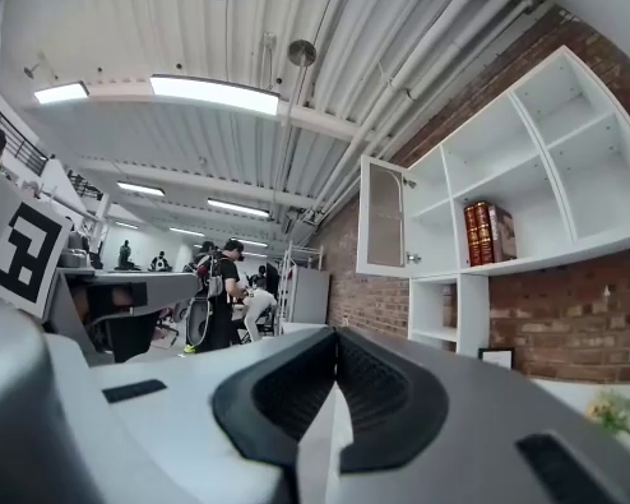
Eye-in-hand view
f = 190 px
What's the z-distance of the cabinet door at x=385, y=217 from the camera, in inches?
The depth is 35.5 inches.
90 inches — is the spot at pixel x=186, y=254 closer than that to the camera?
no
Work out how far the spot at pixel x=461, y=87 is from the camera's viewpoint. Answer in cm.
Looks like 83.3 centimetres.
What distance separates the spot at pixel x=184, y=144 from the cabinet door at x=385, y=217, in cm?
Looks like 309.7 centimetres.
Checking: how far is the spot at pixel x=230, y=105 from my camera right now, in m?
Its depth is about 1.321 metres.
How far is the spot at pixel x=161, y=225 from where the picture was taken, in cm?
The spot at pixel x=161, y=225 sits about 468.6 centimetres away.
